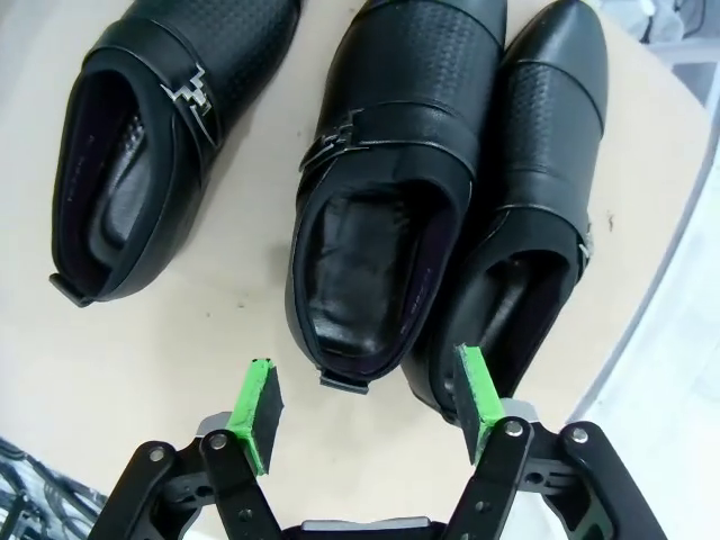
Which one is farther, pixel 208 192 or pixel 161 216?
pixel 208 192

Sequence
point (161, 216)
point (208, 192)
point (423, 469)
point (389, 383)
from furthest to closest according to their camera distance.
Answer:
point (423, 469) > point (389, 383) > point (208, 192) > point (161, 216)

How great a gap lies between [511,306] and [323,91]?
0.555 feet

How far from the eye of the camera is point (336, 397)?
307 millimetres

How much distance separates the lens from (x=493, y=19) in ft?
0.612

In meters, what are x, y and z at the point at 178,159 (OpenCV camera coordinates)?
(-0.085, -0.057, 0.171)

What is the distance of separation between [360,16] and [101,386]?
1.128ft

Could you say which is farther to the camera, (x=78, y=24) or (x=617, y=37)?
(x=617, y=37)

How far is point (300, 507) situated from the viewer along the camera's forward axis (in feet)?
1.158

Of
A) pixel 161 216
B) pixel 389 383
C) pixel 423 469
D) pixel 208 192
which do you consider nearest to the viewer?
pixel 161 216

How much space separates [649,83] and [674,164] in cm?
7.0

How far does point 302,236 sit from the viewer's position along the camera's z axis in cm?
17.9

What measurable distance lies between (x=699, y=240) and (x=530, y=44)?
1.440 meters

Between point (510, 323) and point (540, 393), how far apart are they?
0.459 feet

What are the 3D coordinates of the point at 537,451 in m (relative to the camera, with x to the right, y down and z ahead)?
(0.043, 0.042, 0.088)

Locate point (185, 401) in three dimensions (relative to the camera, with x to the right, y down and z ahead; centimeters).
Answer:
(-14.4, 9.7, 30.4)

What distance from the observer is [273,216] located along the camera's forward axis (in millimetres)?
257

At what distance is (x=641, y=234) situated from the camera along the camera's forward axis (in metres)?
0.272

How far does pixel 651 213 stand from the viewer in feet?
0.874

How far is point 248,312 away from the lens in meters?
0.279

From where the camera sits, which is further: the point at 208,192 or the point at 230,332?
the point at 230,332

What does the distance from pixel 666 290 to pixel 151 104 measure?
5.255ft

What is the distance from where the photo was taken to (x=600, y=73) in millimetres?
199
